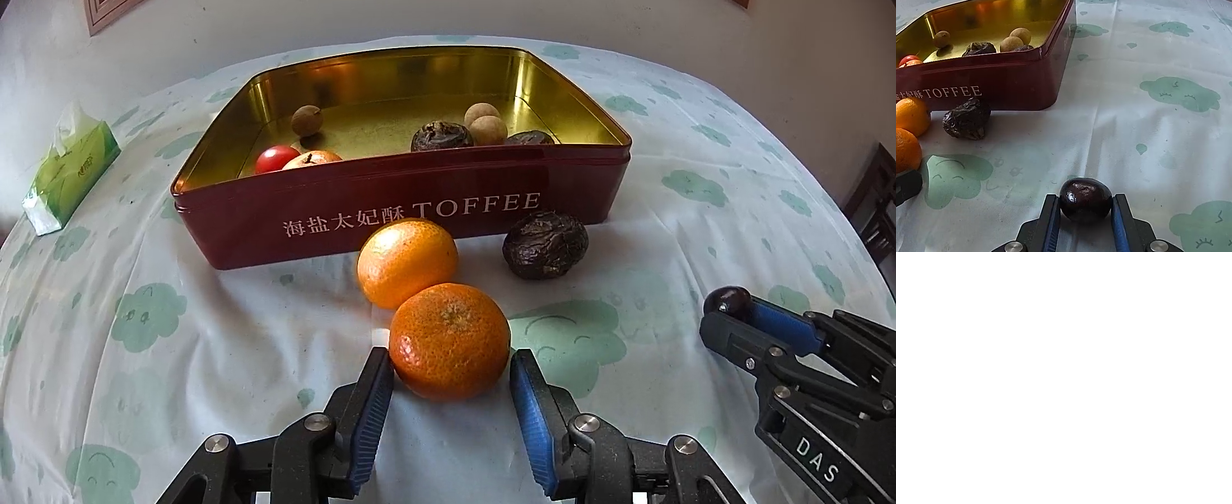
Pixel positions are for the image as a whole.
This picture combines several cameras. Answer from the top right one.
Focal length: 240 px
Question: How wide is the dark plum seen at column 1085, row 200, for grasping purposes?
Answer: 26 millimeters

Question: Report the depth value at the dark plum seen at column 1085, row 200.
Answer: 112 millimeters

